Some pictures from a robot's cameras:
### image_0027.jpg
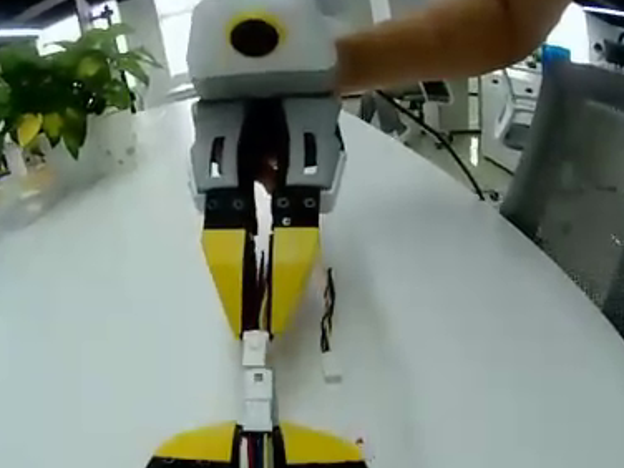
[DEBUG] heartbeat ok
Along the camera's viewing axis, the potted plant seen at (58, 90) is 43 cm out.
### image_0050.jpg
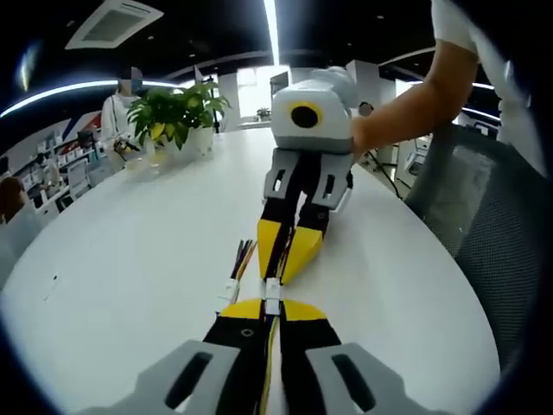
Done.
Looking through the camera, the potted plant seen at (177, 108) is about 45 cm away.
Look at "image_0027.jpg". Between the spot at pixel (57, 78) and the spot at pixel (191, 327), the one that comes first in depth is the spot at pixel (191, 327).
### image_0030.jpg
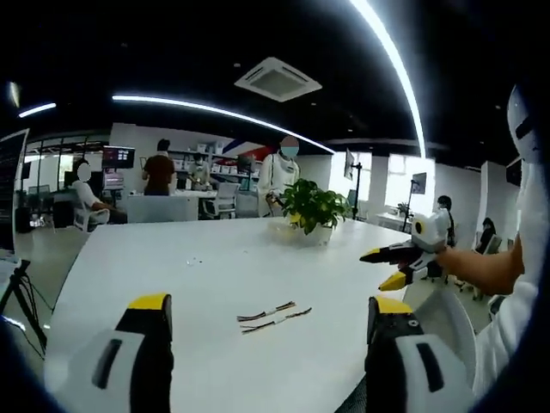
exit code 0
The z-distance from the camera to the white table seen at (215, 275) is 52 cm.
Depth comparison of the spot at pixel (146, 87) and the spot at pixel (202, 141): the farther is the spot at pixel (202, 141).
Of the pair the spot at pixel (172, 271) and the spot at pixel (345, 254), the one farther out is the spot at pixel (345, 254).
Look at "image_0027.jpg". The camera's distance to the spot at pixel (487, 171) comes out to 267 cm.
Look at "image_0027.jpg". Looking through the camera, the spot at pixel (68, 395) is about 16 cm away.
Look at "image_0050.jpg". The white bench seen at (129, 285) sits 14 cm from the camera.
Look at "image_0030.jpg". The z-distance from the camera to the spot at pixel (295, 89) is 232 cm.
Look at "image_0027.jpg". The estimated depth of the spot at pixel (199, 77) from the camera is 16 cm.
